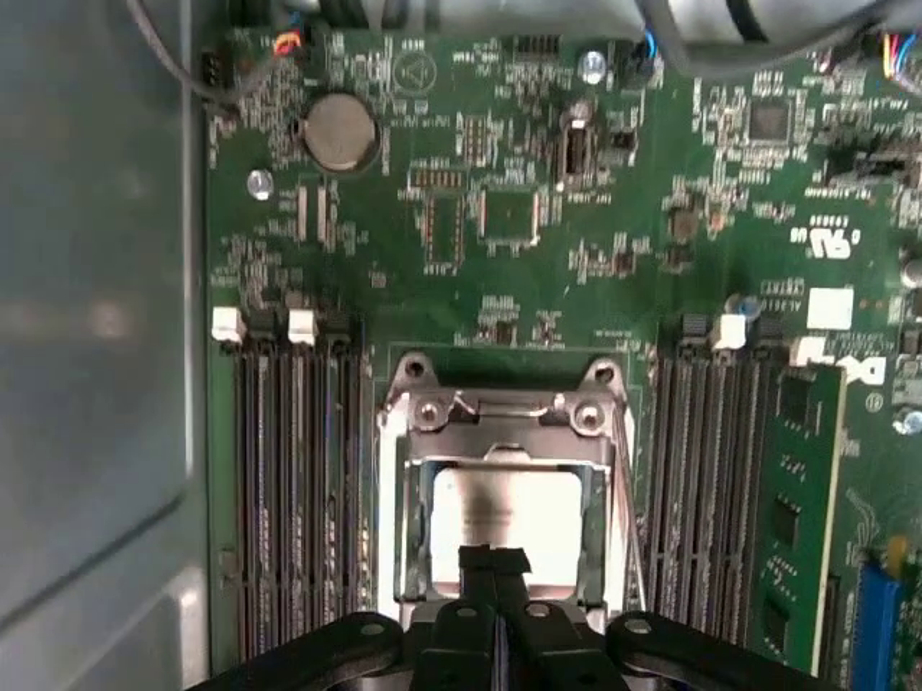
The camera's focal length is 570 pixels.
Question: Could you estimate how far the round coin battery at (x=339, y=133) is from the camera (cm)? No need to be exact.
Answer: 16 centimetres

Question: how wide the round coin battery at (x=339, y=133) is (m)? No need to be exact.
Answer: 0.02 metres

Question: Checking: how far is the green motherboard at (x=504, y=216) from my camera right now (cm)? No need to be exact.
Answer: 17 centimetres

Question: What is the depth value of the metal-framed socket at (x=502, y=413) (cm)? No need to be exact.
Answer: 17 centimetres

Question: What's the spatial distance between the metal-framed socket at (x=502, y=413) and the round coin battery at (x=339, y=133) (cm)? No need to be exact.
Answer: 9 centimetres

